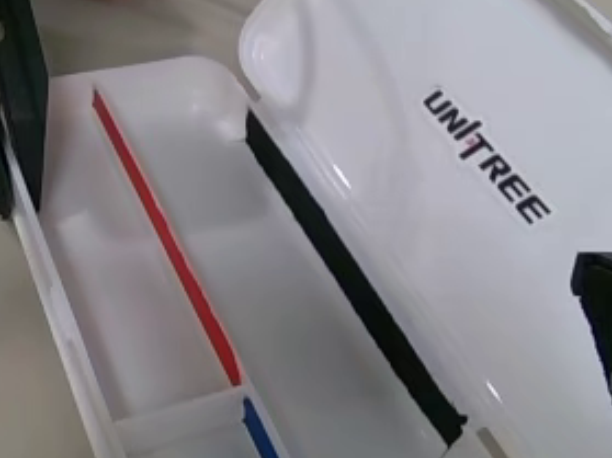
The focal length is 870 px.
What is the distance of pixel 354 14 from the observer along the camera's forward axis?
276mm

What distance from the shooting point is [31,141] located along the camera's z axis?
0.836 ft

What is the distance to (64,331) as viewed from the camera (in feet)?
0.720

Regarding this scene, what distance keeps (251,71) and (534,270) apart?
0.125 metres

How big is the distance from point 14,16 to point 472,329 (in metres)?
0.161

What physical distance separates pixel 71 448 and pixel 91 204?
89 millimetres

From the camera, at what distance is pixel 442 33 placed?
0.837 ft

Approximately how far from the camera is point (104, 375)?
0.240 m

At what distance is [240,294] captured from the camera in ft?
0.887

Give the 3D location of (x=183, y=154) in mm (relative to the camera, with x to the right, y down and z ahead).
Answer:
(-45, -27, 309)

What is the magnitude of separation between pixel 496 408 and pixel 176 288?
0.328ft

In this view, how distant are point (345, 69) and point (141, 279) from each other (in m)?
0.093

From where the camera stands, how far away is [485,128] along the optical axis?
244mm

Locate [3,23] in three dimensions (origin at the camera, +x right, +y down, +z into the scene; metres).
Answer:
(-0.092, -0.063, 0.254)

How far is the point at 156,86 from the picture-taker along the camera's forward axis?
0.318m

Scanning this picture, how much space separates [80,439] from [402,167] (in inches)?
4.75

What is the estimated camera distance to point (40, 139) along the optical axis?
10.14 inches

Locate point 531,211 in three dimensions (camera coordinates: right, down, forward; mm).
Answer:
(58, -5, 232)
